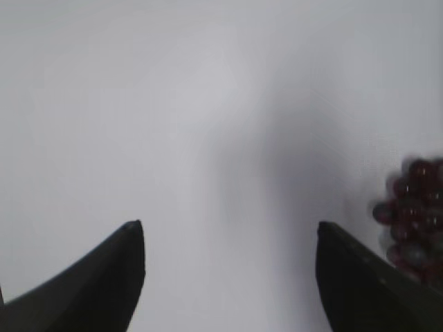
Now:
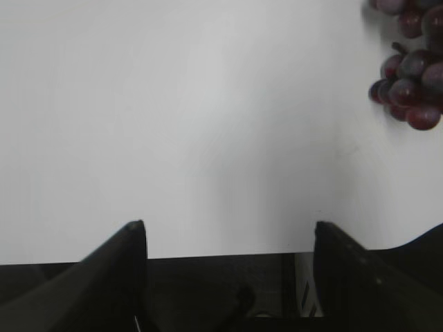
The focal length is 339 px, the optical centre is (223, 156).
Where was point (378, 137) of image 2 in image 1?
out of view
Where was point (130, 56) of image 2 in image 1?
[160, 268]
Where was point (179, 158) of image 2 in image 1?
out of view
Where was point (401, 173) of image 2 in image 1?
out of view
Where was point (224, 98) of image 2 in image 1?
[240, 304]
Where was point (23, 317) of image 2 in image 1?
on the gripper
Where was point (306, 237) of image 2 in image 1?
out of view
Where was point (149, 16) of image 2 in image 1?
[177, 239]
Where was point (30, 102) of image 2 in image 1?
hidden
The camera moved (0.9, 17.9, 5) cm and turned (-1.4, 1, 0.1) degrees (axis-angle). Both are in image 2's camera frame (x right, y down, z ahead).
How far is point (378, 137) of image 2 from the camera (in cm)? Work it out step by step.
Match in image 1: out of view, so can't triangulate
Depth ≈ 27.6 cm
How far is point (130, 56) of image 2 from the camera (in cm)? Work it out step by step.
Match in image 1: (160, 268)
Lens distortion: small
With the camera's turn undone = (160, 268) rotated by (1.4, -1, -0.1) degrees = (155, 259)
Parallax in y = 259 - 56 = 203 px
Pixels from centre = 259 - 156 = 103 px
Depth = (focal length * move down - pixels from centre * move ahead) / parallax = (339 * 17.9 - 103 * 5) / 203 = (6068.1 - 515) / 203 = 5553.1 / 203 = 27.4 cm
